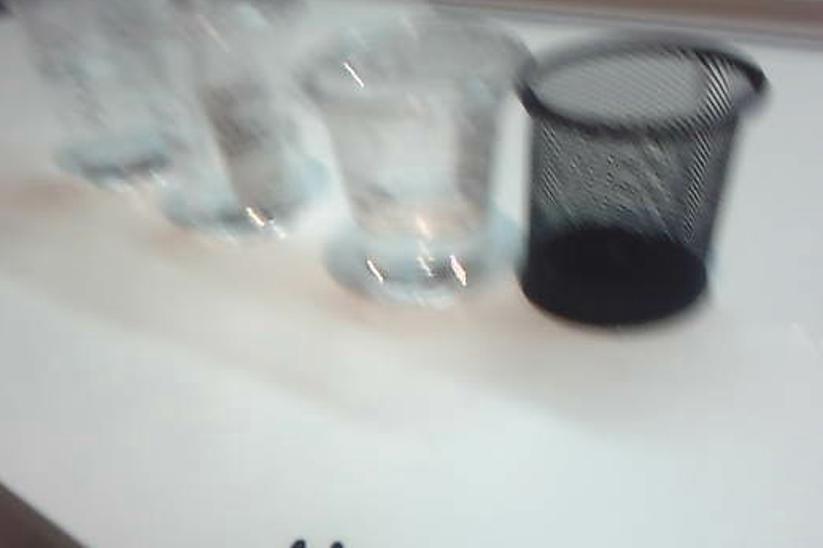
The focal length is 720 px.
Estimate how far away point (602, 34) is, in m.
0.607
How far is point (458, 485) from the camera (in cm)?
24.8
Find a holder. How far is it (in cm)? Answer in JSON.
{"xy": [636, 180], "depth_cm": 26.8}
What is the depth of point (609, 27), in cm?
61.6
